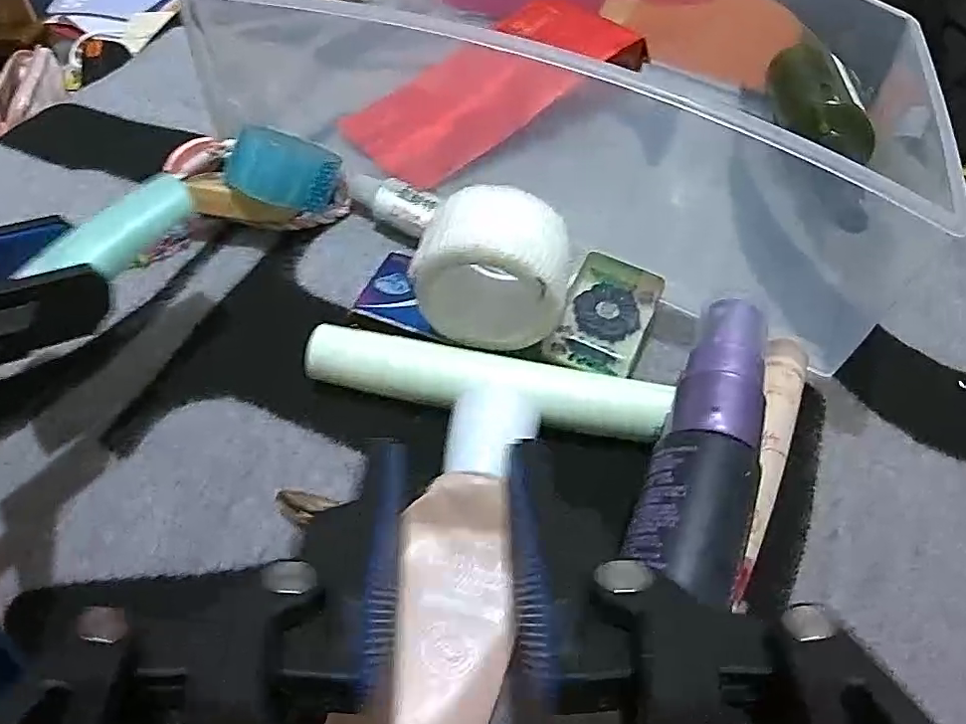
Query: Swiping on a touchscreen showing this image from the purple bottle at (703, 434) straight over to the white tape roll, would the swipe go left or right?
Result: left
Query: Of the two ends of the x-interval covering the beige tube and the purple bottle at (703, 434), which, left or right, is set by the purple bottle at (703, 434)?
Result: right
